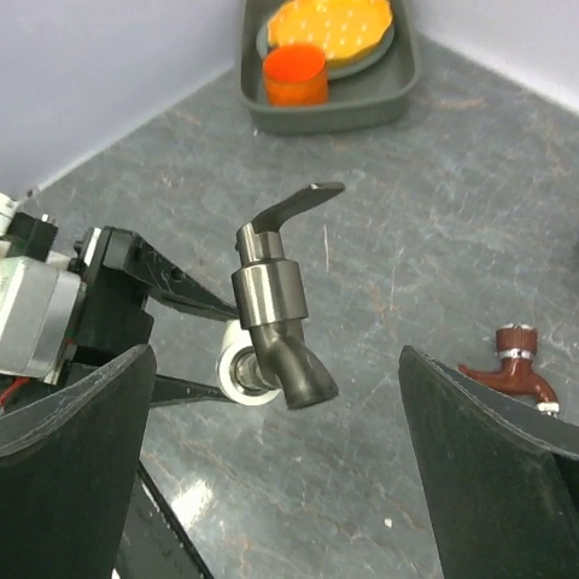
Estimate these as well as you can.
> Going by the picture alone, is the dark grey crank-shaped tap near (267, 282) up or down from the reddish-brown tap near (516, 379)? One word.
Up
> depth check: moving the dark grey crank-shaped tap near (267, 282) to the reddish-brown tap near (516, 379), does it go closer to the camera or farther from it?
Farther
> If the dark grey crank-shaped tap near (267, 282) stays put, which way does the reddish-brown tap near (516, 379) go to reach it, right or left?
Left
